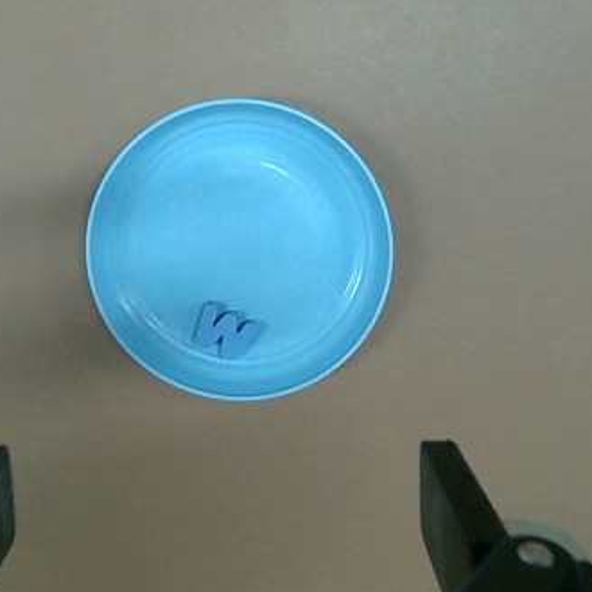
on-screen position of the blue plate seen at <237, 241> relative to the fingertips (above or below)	above
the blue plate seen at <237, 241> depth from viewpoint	465mm
